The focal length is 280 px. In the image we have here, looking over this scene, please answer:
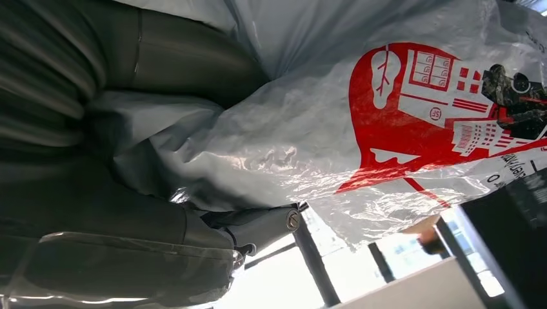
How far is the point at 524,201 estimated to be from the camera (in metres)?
0.28

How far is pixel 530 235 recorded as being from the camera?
0.890 ft

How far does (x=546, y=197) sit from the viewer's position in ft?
0.89

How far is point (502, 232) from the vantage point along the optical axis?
0.28m

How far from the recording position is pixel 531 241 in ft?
0.89

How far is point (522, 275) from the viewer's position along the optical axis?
0.886ft

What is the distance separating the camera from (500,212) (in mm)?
282

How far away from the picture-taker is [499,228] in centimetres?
28.0

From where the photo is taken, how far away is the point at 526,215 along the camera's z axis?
274 millimetres

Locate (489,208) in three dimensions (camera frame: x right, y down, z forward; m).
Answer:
(0.225, 0.053, 0.285)
